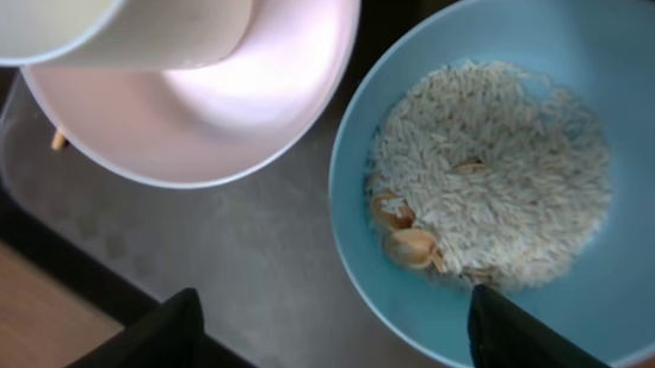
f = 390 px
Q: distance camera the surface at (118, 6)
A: About 8.3 centimeters.
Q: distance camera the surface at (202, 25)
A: About 12.1 centimeters.
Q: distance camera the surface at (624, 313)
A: About 13.7 centimeters.
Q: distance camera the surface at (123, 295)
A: About 19.5 centimeters.
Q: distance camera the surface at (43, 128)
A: About 18.9 centimeters.
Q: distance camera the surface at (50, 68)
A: About 14.7 centimeters.
